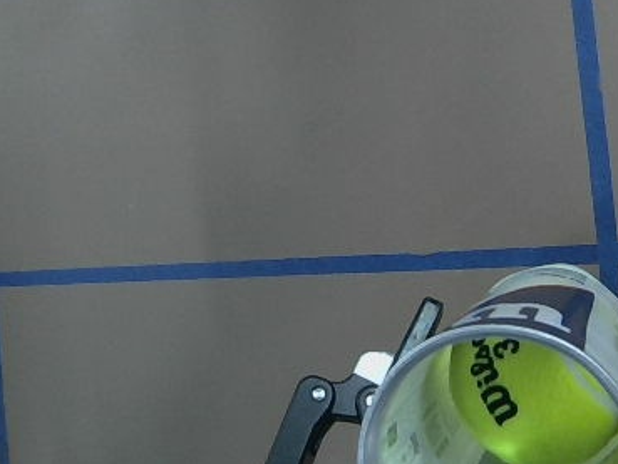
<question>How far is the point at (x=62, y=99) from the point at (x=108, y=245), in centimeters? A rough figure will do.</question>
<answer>Around 10 centimeters.</answer>
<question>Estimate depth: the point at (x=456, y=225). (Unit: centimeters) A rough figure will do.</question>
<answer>Around 41 centimeters.</answer>
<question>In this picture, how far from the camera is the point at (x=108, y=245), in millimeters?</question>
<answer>Around 500 millimeters.</answer>
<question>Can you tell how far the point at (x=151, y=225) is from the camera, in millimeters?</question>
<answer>Around 486 millimeters.</answer>
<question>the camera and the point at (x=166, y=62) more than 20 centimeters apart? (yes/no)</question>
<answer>Yes.</answer>
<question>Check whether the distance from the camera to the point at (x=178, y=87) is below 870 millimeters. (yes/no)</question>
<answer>Yes.</answer>
